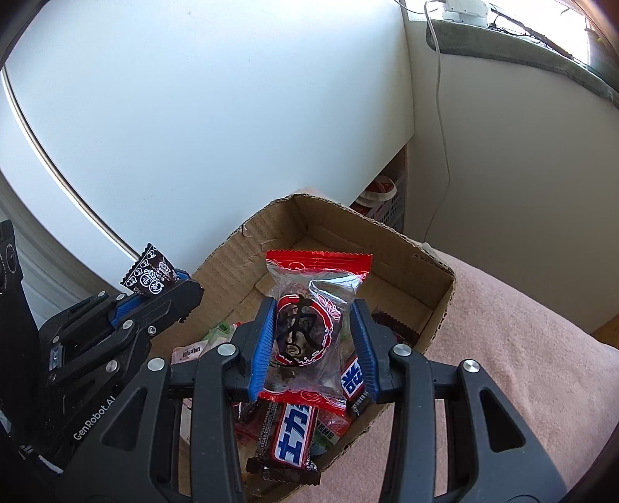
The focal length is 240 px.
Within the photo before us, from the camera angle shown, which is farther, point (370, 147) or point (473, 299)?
point (370, 147)

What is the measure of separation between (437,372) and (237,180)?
0.250 meters

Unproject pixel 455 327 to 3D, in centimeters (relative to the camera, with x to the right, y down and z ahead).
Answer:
(11.8, 6.8, 16.0)

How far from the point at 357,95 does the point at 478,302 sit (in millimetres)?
341

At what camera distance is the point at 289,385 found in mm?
96

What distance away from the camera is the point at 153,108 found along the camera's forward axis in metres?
0.145

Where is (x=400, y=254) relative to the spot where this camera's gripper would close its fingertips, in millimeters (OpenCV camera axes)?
(64, -29, 35)

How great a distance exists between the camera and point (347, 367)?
144mm

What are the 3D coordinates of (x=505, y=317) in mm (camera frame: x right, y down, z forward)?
(167, 63, 146)

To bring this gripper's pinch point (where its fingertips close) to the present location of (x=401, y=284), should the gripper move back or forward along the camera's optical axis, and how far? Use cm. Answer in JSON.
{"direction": "forward", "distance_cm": 5.8}

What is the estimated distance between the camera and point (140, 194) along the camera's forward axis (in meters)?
0.172

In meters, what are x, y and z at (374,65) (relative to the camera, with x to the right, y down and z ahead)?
(0.112, -0.313, 0.321)

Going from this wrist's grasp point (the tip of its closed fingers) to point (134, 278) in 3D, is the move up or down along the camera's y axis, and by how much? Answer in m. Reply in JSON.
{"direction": "up", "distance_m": 0.018}

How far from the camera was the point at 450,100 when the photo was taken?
0.385m

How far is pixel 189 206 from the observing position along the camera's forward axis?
8.58 inches

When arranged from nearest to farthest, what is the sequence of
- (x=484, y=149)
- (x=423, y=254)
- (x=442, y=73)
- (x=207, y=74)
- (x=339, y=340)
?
(x=339, y=340)
(x=423, y=254)
(x=207, y=74)
(x=442, y=73)
(x=484, y=149)

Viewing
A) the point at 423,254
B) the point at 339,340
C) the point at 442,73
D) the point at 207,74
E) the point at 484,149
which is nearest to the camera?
the point at 339,340

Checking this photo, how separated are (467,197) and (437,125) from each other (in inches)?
8.03

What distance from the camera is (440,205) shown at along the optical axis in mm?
616

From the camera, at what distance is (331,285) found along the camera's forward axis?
0.360 feet

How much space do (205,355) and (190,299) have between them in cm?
6.0

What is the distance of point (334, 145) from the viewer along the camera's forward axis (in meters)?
0.343

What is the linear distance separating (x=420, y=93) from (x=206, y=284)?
572 mm

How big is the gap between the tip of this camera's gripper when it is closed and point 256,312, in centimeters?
10.4

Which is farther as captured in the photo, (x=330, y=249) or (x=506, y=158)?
(x=506, y=158)

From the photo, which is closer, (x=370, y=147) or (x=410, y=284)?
(x=410, y=284)

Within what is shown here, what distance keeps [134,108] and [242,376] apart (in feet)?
0.685
